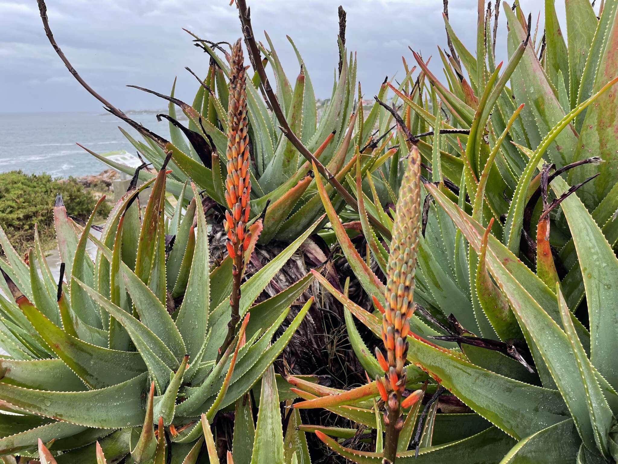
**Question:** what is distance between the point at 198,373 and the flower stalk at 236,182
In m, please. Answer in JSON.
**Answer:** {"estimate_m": 0.391}

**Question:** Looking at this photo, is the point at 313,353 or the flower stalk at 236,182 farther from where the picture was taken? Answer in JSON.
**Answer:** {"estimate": "point at 313,353"}

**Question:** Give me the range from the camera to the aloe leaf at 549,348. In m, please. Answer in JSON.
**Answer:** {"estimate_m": 0.981}

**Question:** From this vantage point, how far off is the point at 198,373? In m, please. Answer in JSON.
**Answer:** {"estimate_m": 1.070}

